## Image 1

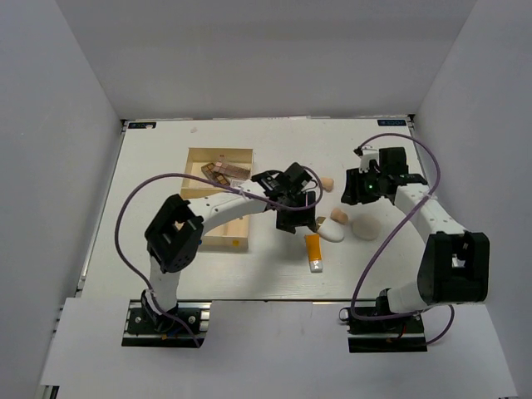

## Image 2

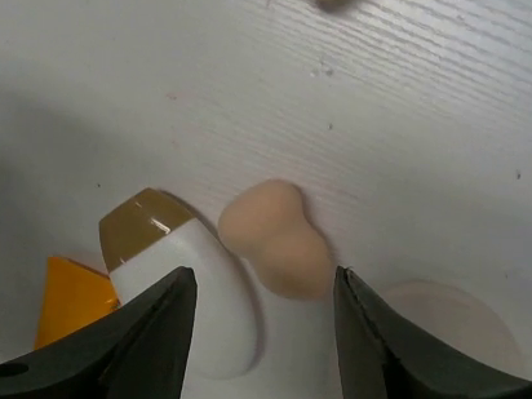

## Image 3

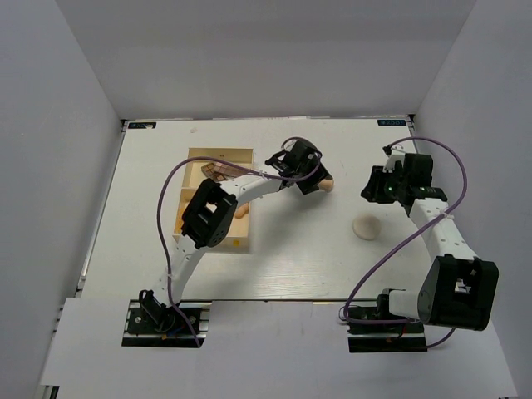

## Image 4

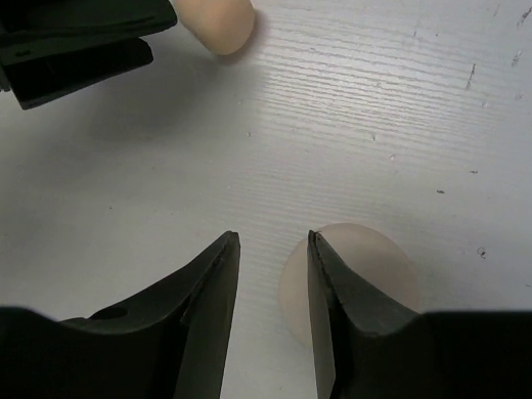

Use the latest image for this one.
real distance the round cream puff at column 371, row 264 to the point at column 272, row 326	86 millimetres.
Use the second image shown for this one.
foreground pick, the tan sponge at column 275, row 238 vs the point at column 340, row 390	The tan sponge at column 275, row 238.
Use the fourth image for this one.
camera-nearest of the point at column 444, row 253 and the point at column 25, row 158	The point at column 444, row 253.
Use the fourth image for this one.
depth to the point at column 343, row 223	255 millimetres.
